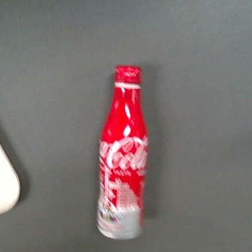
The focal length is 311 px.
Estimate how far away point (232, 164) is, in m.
0.37
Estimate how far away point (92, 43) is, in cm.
33.7
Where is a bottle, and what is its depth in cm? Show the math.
Location: (124, 154)
Endpoints: (116, 238), (130, 66)
Size in pixels = √((130 − 116)² + (238 − 66)²) = 173 px
True size ≈ 18.7 cm
Depth = focal length × true size / size in pixels = 311 × 18.7 / 173 = 33.6 cm
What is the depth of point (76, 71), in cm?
34.6
